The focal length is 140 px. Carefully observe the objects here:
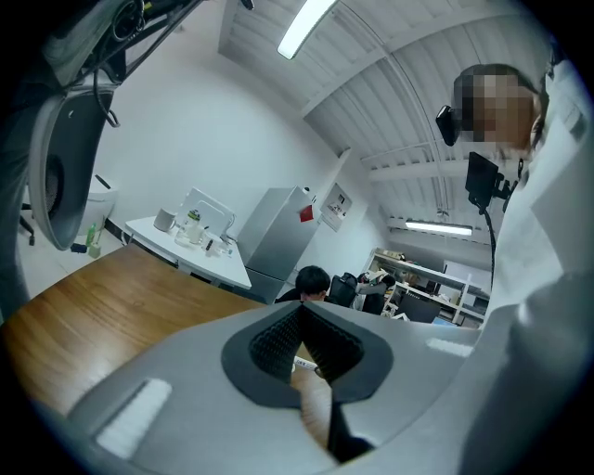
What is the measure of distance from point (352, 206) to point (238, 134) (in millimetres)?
1940

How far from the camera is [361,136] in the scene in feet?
5.802

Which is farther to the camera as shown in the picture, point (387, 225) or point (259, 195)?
point (387, 225)

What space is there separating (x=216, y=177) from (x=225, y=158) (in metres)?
0.254

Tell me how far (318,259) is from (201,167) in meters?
1.902

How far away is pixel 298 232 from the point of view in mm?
1360

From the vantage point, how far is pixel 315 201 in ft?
5.811

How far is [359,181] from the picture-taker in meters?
2.207

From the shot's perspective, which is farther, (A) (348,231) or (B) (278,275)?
(A) (348,231)

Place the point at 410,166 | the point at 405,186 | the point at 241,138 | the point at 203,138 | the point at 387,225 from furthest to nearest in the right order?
the point at 387,225 > the point at 405,186 > the point at 410,166 > the point at 241,138 > the point at 203,138

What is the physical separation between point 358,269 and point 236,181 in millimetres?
2801

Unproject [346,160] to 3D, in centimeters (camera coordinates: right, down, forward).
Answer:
(75.4, -117.3, 201.4)

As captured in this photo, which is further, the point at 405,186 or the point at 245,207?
the point at 405,186

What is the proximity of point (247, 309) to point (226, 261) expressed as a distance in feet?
1.191

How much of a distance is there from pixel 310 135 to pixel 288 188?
1238 millimetres

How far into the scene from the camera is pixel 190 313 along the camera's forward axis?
281mm

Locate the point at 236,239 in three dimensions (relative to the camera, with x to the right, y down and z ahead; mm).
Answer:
(-713, 59, 1508)

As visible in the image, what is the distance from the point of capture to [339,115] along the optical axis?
1623 millimetres

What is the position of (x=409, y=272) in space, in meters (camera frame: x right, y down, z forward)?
(2.339, 0.800, 2.461)

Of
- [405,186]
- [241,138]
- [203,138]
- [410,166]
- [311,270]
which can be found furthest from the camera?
[405,186]

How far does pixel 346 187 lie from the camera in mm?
2075

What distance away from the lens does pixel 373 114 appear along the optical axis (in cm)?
133.8

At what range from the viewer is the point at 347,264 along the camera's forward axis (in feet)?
7.911
